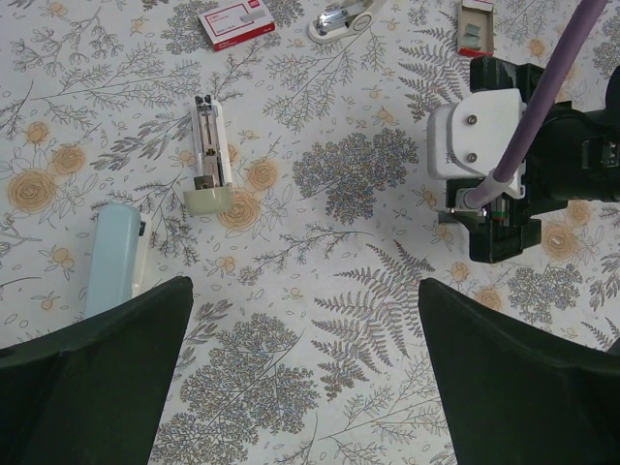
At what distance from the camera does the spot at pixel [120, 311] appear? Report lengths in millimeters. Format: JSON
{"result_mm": 106}
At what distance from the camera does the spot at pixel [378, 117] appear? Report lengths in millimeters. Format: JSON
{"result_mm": 388}
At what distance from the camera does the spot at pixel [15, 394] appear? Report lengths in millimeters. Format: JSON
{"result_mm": 62}
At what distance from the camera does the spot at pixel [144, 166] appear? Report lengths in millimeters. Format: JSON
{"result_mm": 349}
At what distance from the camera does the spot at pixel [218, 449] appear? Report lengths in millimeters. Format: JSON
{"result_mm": 310}
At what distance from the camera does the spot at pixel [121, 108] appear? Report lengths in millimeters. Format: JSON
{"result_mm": 357}
